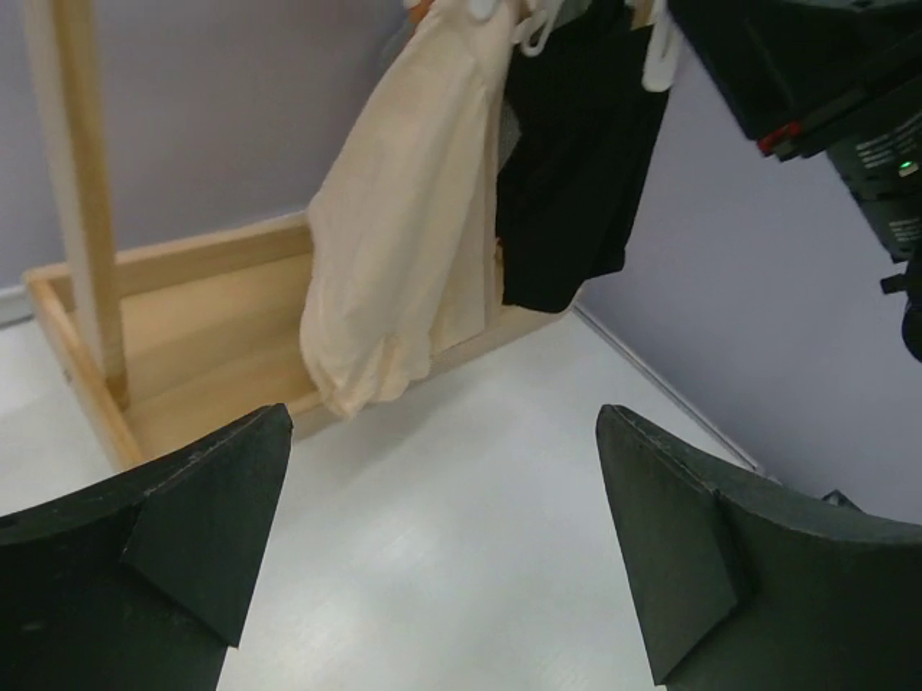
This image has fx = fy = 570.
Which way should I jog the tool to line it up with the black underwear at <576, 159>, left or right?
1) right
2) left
1) right

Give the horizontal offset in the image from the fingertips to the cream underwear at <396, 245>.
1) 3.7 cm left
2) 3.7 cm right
1) 3.7 cm left

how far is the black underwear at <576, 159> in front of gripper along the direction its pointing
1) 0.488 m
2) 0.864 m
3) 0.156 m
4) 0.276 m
4) 0.276 m

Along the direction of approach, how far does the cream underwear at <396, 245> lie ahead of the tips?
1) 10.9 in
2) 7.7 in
2) 7.7 in

